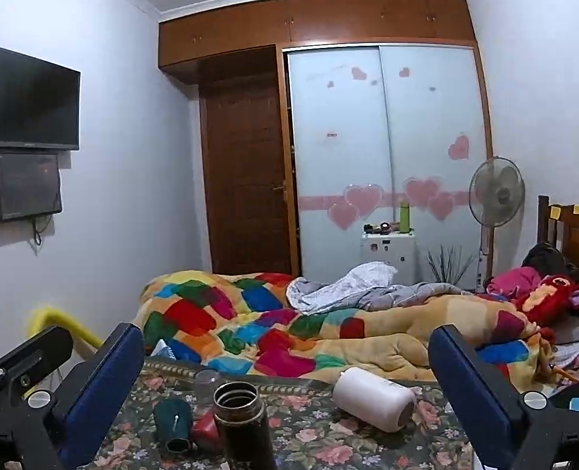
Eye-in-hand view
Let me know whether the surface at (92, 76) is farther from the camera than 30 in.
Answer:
Yes.
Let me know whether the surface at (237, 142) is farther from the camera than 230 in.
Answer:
No.
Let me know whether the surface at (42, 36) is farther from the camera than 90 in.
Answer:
No.
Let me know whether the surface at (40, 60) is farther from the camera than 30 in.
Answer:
Yes.
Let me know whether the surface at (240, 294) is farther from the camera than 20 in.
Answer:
Yes.
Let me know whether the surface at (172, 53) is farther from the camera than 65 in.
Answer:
Yes.
